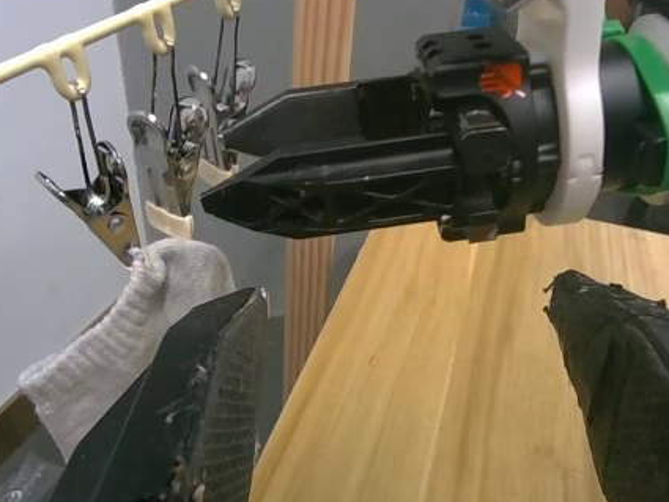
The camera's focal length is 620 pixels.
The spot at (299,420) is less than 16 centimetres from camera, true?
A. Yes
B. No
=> B.
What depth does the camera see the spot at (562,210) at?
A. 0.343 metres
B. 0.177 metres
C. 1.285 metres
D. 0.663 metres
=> B.
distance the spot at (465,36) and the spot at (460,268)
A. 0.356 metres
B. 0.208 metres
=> A.
